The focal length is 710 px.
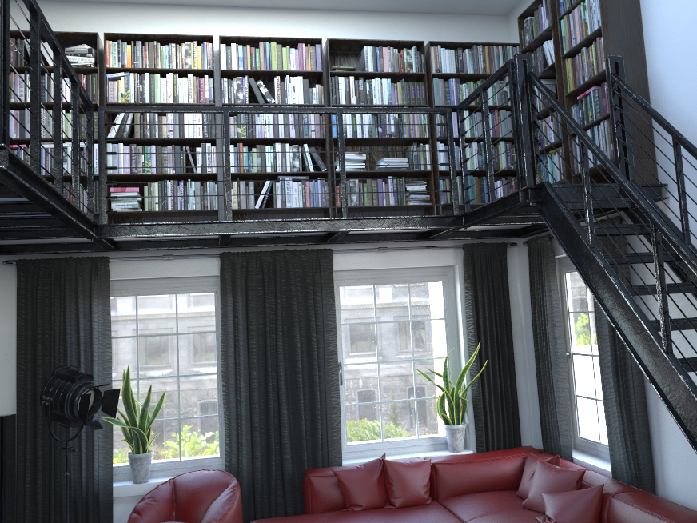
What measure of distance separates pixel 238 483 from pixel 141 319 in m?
1.58

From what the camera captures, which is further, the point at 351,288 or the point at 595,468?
the point at 351,288

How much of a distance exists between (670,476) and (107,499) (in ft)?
13.2

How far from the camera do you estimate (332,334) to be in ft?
19.4

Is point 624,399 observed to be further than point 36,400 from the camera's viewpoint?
No

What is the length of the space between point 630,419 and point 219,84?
4125 mm

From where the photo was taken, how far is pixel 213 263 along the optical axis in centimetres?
587

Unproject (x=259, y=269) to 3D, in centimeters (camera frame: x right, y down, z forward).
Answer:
(-73, 6, 585)

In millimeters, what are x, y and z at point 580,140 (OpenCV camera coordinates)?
(1230, -641, 3715)

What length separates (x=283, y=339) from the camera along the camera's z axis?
584cm

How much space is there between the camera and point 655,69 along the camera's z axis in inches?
175

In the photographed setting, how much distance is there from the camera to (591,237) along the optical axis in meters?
3.68

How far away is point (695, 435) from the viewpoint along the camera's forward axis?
2954mm

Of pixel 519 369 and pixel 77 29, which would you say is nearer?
pixel 77 29

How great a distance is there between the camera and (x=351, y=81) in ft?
19.5

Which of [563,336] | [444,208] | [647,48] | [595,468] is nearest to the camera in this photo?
[647,48]

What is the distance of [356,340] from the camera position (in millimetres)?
6192

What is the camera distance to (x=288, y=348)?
584 cm

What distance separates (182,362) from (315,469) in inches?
54.7

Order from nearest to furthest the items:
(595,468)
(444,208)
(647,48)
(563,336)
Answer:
(647,48)
(595,468)
(563,336)
(444,208)

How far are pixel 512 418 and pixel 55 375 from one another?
3.69 meters

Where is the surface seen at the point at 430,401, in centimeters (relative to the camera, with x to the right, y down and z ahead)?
(72, 123, 627)

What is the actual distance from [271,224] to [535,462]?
266 cm
